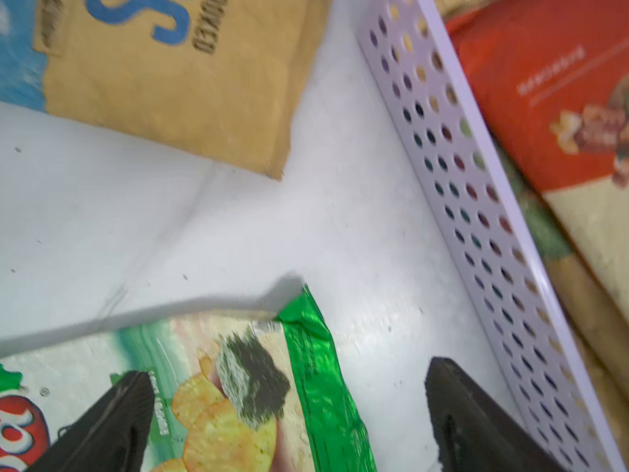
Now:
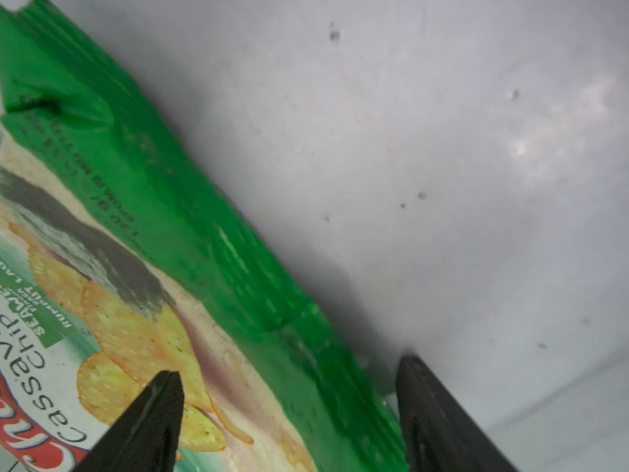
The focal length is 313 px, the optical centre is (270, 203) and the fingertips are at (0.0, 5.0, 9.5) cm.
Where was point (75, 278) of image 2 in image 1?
[214, 396]
